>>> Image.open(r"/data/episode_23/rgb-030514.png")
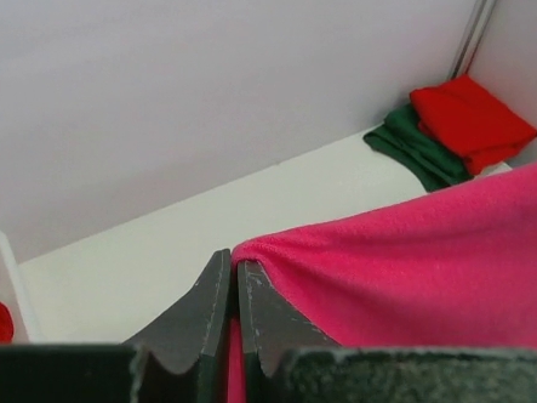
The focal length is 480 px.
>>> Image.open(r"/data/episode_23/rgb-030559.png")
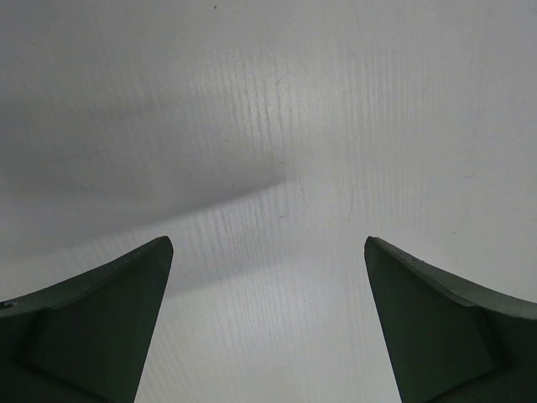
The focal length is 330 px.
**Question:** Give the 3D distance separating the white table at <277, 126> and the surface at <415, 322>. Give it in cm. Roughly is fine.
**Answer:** 11 cm.

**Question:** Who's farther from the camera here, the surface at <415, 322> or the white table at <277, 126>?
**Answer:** The white table at <277, 126>.

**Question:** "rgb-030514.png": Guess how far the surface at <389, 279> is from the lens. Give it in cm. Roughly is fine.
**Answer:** 15 cm.

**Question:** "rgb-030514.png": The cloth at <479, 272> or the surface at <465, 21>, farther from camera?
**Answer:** The surface at <465, 21>.

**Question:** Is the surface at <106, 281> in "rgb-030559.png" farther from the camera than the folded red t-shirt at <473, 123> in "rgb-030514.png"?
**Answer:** Nope.

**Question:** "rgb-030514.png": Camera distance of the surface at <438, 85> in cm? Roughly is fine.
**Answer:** 103 cm.

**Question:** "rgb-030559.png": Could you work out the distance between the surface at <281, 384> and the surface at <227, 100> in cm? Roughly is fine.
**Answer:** 20 cm.

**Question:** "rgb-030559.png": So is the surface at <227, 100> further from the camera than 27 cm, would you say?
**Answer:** Nope.

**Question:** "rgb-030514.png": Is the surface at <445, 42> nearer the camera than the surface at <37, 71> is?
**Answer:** Nope.

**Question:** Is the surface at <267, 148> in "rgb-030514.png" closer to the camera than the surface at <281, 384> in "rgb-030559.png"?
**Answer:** Nope.

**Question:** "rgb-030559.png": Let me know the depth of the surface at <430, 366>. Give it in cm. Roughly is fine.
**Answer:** 9 cm.

